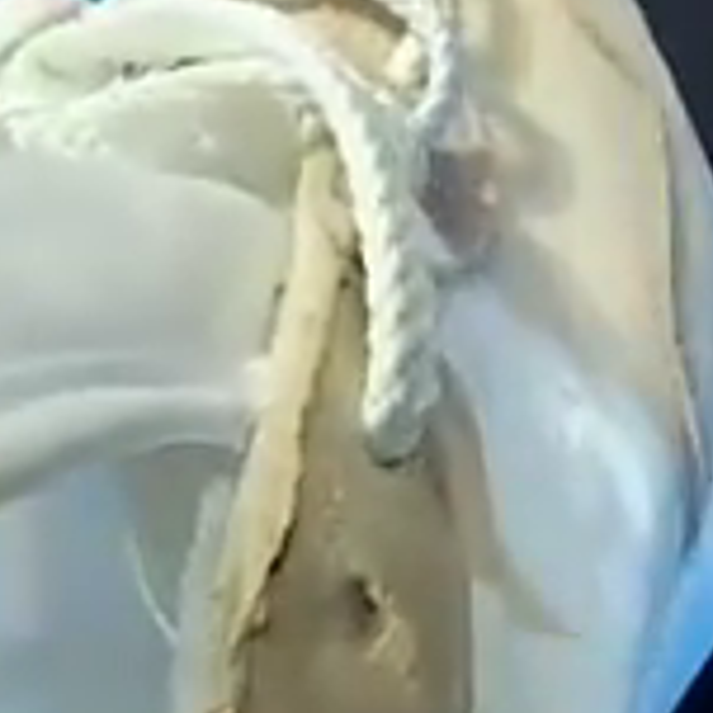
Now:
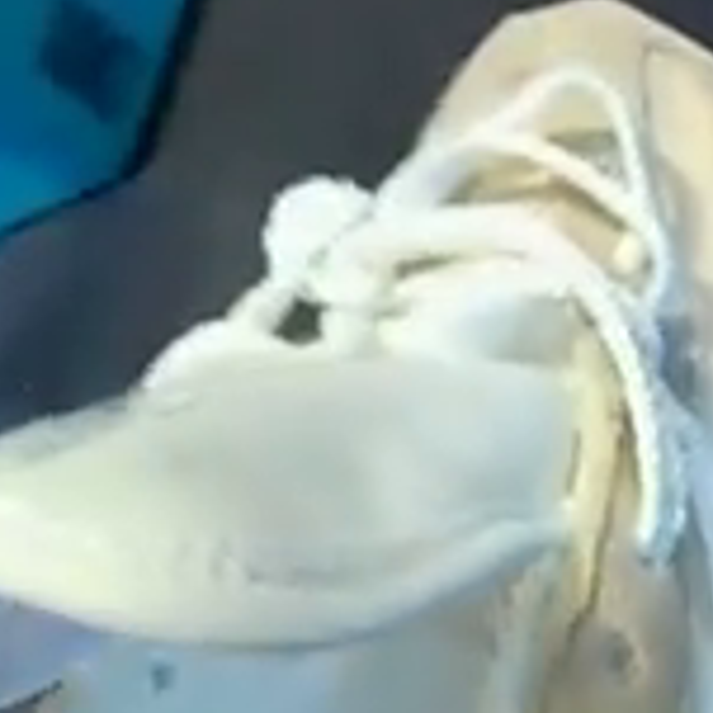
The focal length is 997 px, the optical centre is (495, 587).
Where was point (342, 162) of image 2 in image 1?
hidden
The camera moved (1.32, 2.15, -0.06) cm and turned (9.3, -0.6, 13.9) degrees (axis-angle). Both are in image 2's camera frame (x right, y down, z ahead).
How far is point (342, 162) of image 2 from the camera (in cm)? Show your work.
Match in image 1: hidden, so can't triangulate
Depth by eye ~ 29.4 cm
